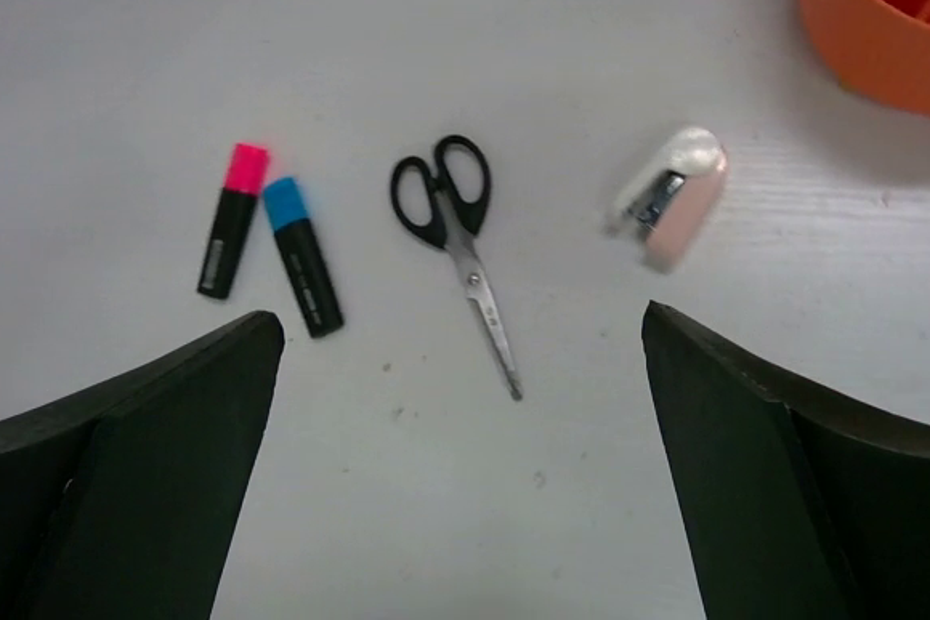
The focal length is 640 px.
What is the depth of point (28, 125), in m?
0.524
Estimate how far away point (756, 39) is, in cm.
33.8
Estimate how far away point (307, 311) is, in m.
0.386
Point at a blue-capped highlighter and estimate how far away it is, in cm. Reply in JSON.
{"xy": [284, 204], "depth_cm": 40.2}
